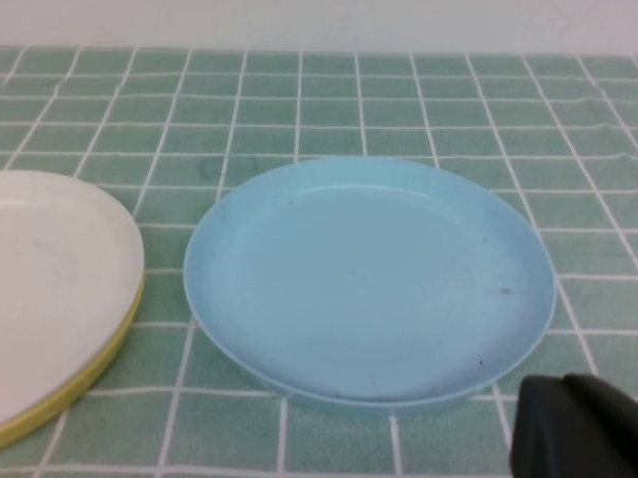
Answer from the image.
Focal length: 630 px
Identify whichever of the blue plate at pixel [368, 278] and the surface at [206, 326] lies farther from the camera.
blue plate at pixel [368, 278]

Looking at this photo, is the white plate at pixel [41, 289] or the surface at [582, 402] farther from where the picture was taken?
white plate at pixel [41, 289]

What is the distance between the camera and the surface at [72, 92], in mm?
482

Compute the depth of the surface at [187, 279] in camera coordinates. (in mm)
318

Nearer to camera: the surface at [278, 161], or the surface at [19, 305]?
surface at [19, 305]

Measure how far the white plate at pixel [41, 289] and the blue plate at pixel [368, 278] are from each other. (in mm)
172

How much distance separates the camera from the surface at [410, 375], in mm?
297

